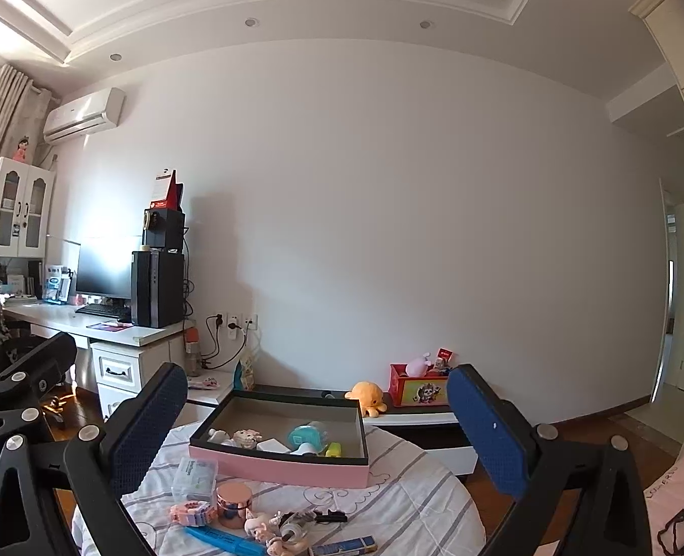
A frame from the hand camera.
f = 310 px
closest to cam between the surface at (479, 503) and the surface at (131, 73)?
The surface at (479, 503) is closer to the camera.
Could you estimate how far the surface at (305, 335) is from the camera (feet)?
Roughly 5.3 ft from the viewpoint.
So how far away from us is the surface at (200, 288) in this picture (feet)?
It's roughly 5.3 ft from the lens.
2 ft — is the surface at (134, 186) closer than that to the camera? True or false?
false
